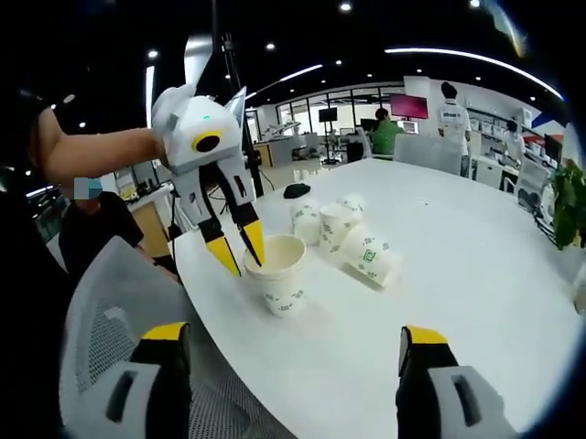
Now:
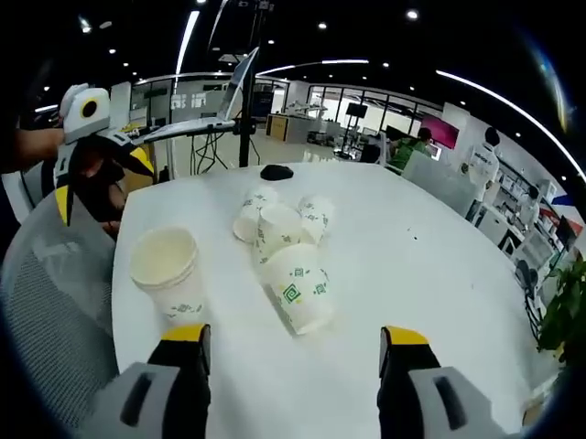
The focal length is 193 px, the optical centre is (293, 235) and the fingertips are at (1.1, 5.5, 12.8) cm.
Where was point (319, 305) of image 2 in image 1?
[391, 256]
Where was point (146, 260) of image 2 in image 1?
[271, 257]
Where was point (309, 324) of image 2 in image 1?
[388, 275]
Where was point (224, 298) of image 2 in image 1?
[315, 286]
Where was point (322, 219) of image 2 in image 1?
[359, 209]
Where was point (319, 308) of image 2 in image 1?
[391, 259]
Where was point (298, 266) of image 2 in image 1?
[366, 237]
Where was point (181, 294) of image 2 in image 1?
[301, 279]
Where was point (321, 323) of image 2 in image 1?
[395, 273]
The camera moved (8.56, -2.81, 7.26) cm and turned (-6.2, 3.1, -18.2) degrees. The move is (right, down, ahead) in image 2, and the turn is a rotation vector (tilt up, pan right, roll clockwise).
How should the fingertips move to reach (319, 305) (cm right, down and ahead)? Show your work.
Same point in image 1: (391, 256)
Lens distortion: too large to triangulate
Depth by eye ≈ 18.3 cm
Right of the camera ≈ 2.6 cm
Down from the camera ≈ 7.0 cm
From the fingertips = (right, down, depth) − fingertips = (2.6, 7.0, 18.3) − (1.1, 5.5, 12.8) = (1.5, 1.5, 5.5) cm
If I closed now, would that point be between the fingertips? no
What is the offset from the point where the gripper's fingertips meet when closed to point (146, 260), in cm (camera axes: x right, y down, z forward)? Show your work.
Same point in image 1: (271, 257)
Lens distortion: too large to triangulate
Depth by eye ≈ 13.8 cm
Right of the camera ≈ -13.6 cm
Down from the camera ≈ 2.3 cm
From the fingertips = (right, down, depth) − fingertips = (-13.6, 2.3, 13.8) − (1.1, 5.5, 12.8) = (-14.7, -3.2, 1.0) cm
If I closed now, would that point be between the fingertips? no
